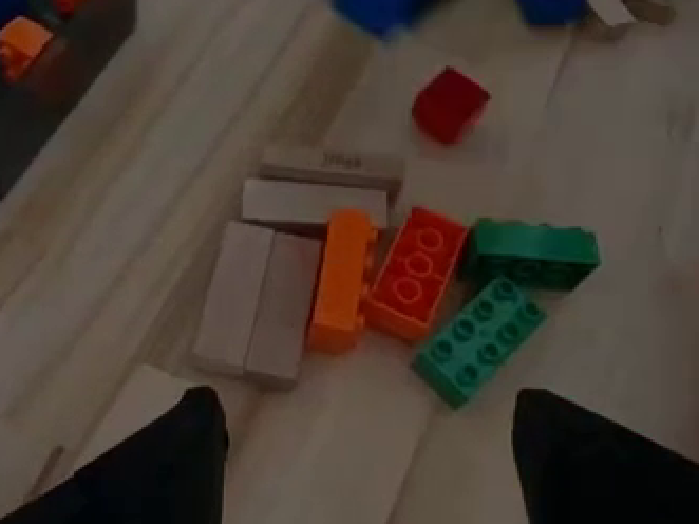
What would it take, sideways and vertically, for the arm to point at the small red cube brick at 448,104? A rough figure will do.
6cm to the right / 3cm up.
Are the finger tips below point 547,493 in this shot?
No.
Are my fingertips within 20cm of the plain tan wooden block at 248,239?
No.
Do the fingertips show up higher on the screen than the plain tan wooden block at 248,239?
No.
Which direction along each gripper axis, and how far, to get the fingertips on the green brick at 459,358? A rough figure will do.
6cm to the right / 8cm down / 20cm forward.
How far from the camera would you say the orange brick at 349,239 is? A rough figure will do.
33cm.
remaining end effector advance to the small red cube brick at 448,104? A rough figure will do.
31cm.
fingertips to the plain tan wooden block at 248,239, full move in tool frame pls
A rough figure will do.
4cm to the left / 3cm down / 24cm forward.
